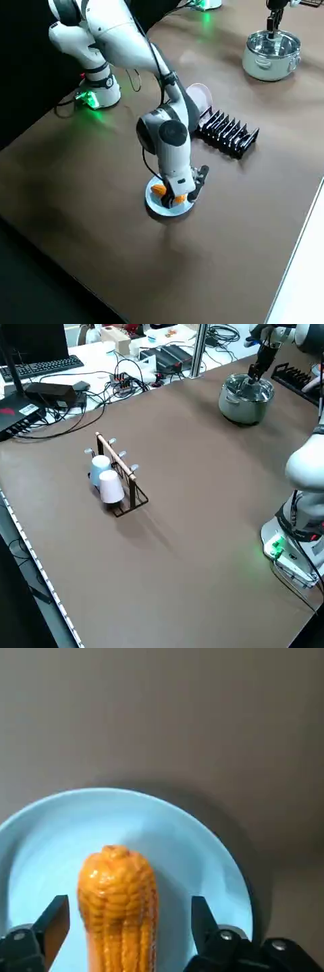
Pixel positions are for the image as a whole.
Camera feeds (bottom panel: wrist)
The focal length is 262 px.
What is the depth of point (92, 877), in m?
0.137
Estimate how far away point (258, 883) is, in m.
0.177
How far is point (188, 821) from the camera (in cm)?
15.8
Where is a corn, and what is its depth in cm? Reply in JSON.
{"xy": [117, 905], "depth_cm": 13.4}
